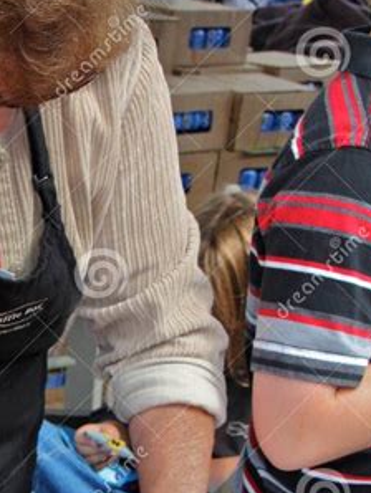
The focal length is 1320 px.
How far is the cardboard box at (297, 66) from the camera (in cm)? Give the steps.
Edges: (247, 59), (332, 73)
Real size ≈ 26.0 cm
Apparent size = √((332 − 247)² + (73 − 59)²) = 86 px
Depth = focal length × real size / apparent size = 1320 × 26.0 / 86 = 399.1 cm
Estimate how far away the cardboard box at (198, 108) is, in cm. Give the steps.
Edges: (203, 74), (203, 152)
Real size ≈ 20.3 cm
Apparent size = 152 − 74 = 78 px
Depth = focal length × real size / apparent size = 1320 × 20.3 / 78 = 343.5 cm
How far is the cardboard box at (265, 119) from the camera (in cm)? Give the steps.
Edges: (225, 88), (314, 89)
Real size ≈ 24.2 cm
Apparent size = √((314 − 225)² + (89 − 88)²) = 89 px
Depth = focal length × real size / apparent size = 1320 × 24.2 / 89 = 358.9 cm
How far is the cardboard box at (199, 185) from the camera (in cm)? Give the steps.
Edges: (190, 152), (195, 212)
Real size ≈ 16.1 cm
Apparent size = √((195 − 190)² + (212 − 152)²) = 60 px
Depth = focal length × real size / apparent size = 1320 × 16.1 / 60 = 354.2 cm
